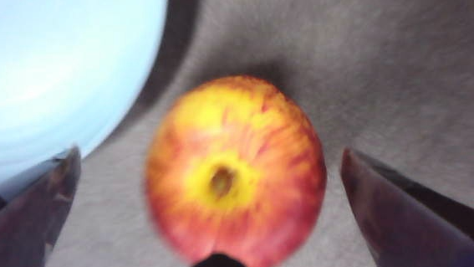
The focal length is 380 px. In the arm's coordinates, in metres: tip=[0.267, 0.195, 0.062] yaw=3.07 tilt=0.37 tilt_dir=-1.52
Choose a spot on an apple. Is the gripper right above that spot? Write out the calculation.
Apple: at (236, 173)
Where the gripper would land: (212, 157)
Error right in the picture ≈ 0.008 m
Error up in the picture ≈ -0.004 m
Picture right, in the arm's axes = (cos(yaw), sin(yaw)) = (cos(3.07), sin(3.07)) = (-0.997, 0.072)
Picture up, in the arm's axes = (-sin(yaw), cos(yaw)) = (-0.072, -0.997)
Move = error right * picture right + error up * picture up = 0.008 * (-0.997, 0.072) + (-0.004) * (-0.072, -0.997) = (-0.008, 0.005) m
New position = tip + move = (0.267, 0.195) + (-0.008, 0.005) = (0.259, 0.200) m
Distance to move = sqrt((-0.008)^2 + 0.005^2) = 0.009 m
Lined up (within 0.02 m)? 0.009 < 0.02, so yes
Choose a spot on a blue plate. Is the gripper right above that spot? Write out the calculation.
Blue plate: at (32, 27)
Where the gripper would land: (212, 157)
Error right in the picture ≈ -0.094 m
Error up in the picture ≈ 0.053 m
Picture right, in the arm's axes = (cos(yaw), sin(yaw)) = (cos(3.07), sin(3.07)) = (-0.997, 0.072)
Picture up, in the arm's axes = (-sin(yaw), cos(yaw)) = (-0.072, -0.997)
Move = error right * picture right + error up * picture up = -0.094 * (-0.997, 0.072) + 0.053 * (-0.072, -0.997) = (0.090, -0.060) m
New position = tip + move = (0.267, 0.195) + (0.090, -0.060) = (0.357, 0.135) m
Distance to move = sqrt(0.090^2 + (-0.060)^2) = 0.108 m
Lined up (within 0.02 m)? 0.108 >= 0.02, so no
